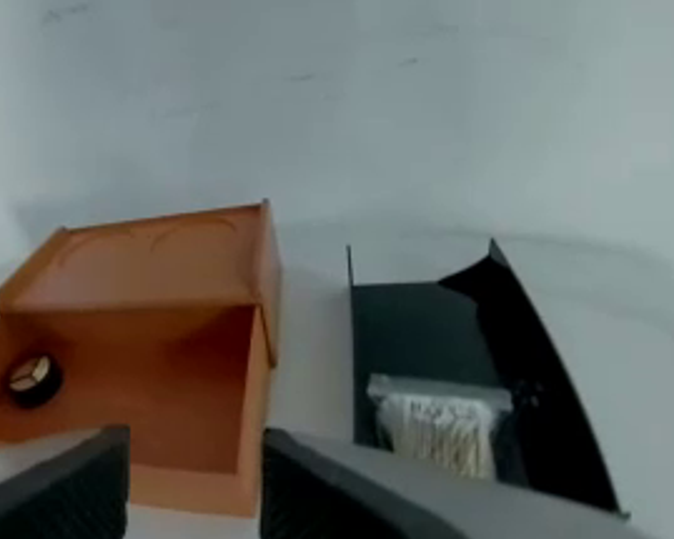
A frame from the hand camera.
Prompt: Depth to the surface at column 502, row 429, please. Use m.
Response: ~0.228 meters

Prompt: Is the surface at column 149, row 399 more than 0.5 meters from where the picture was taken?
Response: no

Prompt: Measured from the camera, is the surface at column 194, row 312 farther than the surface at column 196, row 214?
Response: no

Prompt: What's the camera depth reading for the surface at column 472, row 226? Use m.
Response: ~0.472 meters

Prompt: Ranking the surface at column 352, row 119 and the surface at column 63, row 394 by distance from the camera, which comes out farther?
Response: the surface at column 352, row 119

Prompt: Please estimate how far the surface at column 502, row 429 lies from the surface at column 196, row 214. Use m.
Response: ~0.305 meters

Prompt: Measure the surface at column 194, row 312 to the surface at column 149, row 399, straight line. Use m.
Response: ~0.077 meters

